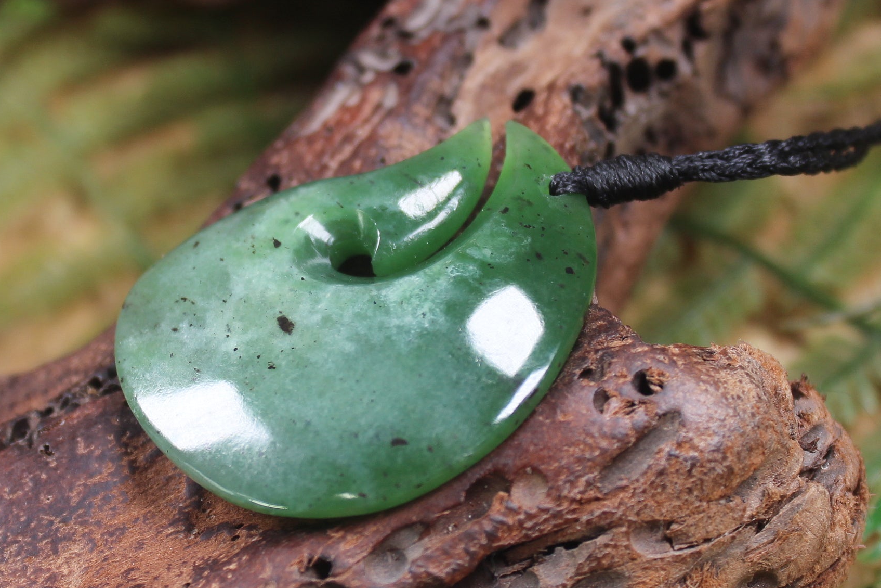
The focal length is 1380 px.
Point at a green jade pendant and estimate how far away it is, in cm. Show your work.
Position in the image: (362, 344)
Edges: (144, 425), (593, 230)
Apparent size = √((593 - 144)² + (425 - 230)²) = 490 px
Physical size ≈ 4.1 cm
Depth = focal length × physical size / apparent size = 1380 × 4.1 / 490 = 11.5 cm
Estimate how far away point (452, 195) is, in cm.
12.5
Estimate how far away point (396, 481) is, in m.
0.110
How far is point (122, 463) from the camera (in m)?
0.124
